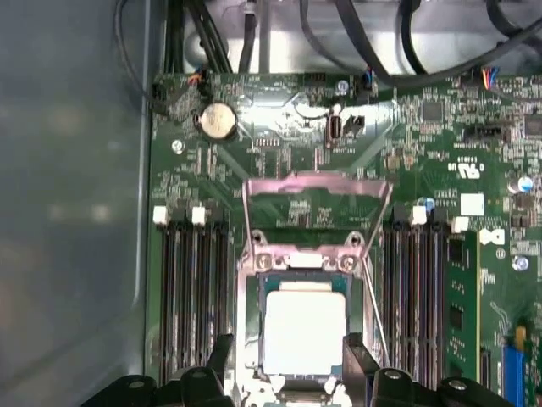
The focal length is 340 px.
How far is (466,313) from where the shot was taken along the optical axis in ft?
0.535

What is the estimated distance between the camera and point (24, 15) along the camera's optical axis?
0.102 meters

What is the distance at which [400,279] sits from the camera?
7.30 inches

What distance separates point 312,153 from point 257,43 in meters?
0.082

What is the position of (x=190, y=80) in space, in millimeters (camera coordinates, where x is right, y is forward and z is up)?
(-41, 176, 66)

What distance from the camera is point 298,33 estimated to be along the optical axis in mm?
210

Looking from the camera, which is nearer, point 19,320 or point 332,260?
point 19,320

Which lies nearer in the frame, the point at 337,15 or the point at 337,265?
the point at 337,265

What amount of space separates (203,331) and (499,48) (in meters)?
0.223

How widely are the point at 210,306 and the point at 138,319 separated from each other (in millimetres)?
40

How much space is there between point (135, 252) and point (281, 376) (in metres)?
0.106

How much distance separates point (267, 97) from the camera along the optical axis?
0.195 metres

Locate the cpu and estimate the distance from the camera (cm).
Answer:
(305, 329), 18.1 cm

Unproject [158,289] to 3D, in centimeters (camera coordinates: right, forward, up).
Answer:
(-6.3, 19.0, -4.7)

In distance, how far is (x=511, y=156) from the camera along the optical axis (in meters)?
0.190

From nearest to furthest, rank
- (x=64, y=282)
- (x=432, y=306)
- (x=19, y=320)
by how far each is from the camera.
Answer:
(x=19, y=320), (x=64, y=282), (x=432, y=306)

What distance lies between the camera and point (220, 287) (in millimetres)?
189

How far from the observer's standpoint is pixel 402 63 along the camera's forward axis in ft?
0.675
